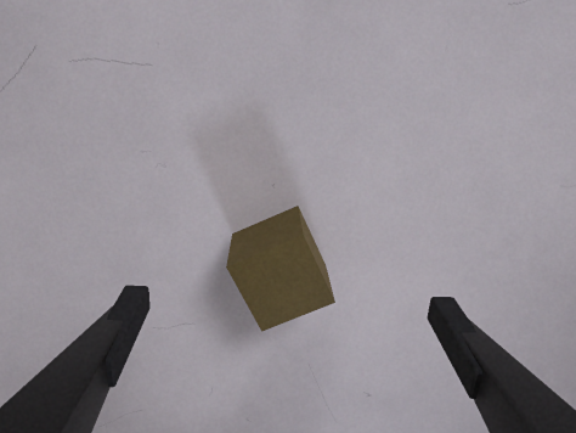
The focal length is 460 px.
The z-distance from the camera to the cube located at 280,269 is 6.1 in.
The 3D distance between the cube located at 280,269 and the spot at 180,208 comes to 1.9 in.
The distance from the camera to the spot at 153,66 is 6.2 in.
